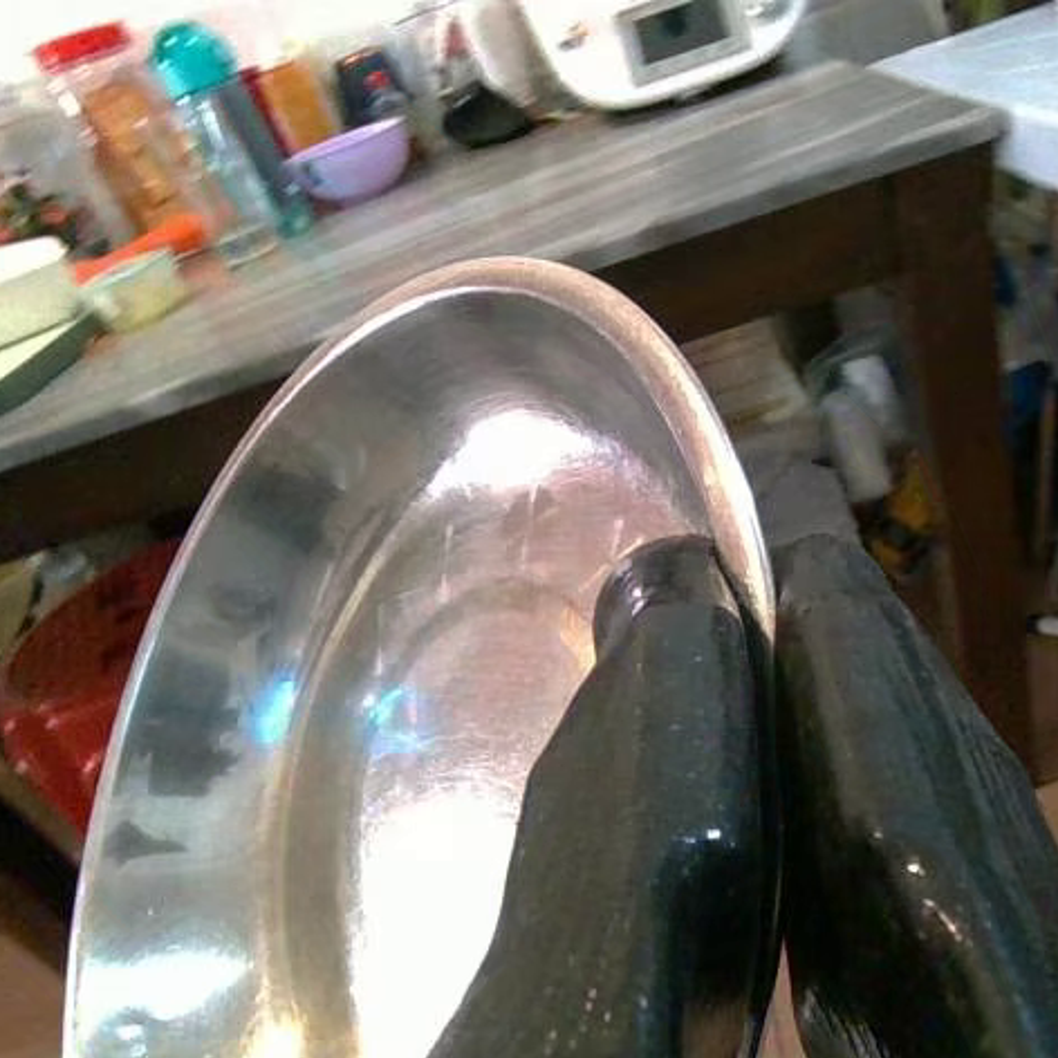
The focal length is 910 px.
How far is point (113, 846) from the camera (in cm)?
17.6
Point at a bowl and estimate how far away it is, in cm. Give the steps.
Pixel: (350, 166)
Opposite edges: (304, 185), (408, 144)
Size in the image = sqrt((408 - 304)**2 + (185 - 144)**2) = 112 px
Actual size ~ 12.3 cm
Distance = focal length * actual size / size in the image = 910 * 12.3 / 112 = 99.9 cm
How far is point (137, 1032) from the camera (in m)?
0.163
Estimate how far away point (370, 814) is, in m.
0.177
